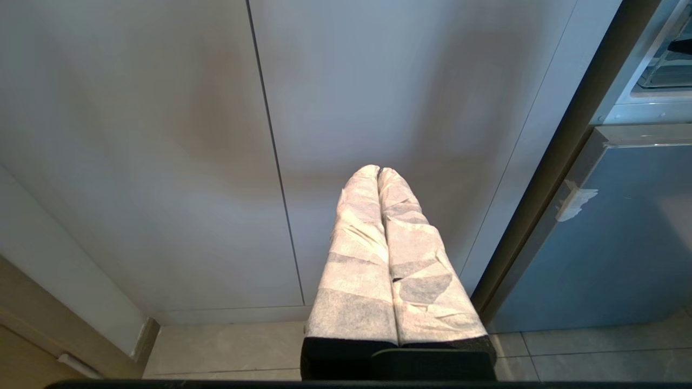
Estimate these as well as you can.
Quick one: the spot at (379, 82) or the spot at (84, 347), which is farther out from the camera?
The spot at (84, 347)
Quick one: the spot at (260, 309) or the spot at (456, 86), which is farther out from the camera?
The spot at (260, 309)
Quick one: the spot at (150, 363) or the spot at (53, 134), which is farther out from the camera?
The spot at (150, 363)
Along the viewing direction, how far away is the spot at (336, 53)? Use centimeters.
51.9 centimeters
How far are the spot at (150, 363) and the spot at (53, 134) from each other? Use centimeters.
79.3 centimeters
